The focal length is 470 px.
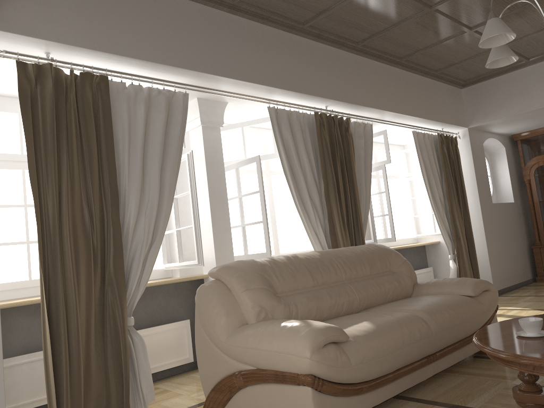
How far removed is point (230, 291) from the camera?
284cm

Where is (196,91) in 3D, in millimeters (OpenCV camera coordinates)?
(-581, -873, 3643)

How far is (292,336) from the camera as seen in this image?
88.6 inches

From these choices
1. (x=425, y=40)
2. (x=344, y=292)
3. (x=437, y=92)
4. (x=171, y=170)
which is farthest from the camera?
(x=437, y=92)

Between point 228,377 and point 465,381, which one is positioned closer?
point 228,377

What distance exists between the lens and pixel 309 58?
14.4ft

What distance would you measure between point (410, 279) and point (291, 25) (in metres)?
2.38

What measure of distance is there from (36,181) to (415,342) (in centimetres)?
235

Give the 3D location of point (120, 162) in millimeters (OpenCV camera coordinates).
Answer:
(-1008, -278, 3143)

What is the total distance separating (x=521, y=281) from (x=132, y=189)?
6.09 m

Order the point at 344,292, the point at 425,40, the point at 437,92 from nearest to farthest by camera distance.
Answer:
the point at 344,292, the point at 425,40, the point at 437,92

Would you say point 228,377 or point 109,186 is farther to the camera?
point 109,186

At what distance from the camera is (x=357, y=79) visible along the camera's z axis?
4.84 metres

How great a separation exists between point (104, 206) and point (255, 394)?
1.51 metres

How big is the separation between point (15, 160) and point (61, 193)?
0.96 m

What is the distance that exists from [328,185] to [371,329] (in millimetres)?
2087

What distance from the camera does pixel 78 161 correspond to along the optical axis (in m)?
2.89

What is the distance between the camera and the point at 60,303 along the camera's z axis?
2670 millimetres

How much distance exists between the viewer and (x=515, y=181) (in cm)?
735

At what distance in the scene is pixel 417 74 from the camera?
5735mm

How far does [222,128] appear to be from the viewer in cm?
469

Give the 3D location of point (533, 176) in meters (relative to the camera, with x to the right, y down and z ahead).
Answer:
(4.00, -0.42, 7.21)
